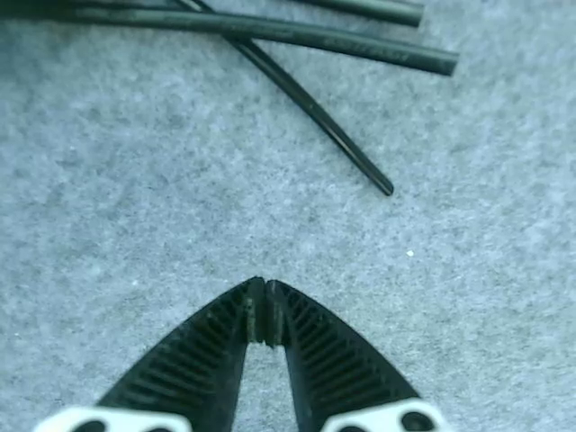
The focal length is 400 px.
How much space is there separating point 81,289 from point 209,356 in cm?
8.6

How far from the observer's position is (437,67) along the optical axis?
110mm

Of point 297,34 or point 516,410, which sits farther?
point 516,410

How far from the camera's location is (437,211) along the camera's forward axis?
14.1 cm

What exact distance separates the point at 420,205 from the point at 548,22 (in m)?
0.063

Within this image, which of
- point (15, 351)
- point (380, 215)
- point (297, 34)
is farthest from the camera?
point (15, 351)

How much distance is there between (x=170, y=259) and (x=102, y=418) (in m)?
0.080

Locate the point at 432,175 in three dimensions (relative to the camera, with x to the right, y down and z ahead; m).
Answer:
(0.045, -0.014, 0.135)

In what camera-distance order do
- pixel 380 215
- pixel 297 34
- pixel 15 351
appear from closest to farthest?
1. pixel 297 34
2. pixel 380 215
3. pixel 15 351

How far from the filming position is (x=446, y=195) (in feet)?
0.453

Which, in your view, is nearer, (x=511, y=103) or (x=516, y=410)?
(x=511, y=103)

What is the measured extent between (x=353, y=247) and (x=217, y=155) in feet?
0.190

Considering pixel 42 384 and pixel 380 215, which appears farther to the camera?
pixel 42 384

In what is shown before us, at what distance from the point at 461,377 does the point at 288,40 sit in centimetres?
15.3

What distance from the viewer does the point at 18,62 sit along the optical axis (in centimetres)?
11.6

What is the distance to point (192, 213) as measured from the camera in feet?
0.460

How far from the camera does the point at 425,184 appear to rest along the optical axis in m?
0.136

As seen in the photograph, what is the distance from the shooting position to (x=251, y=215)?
14.1 cm

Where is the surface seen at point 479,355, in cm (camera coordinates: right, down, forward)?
(7.6, 5.8, 17.1)

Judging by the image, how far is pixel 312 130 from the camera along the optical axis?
0.127m

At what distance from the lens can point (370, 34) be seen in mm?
114

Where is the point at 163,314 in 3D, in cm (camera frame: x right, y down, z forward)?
(-5.3, 3.9, 16.0)

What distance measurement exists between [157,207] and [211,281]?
0.035m
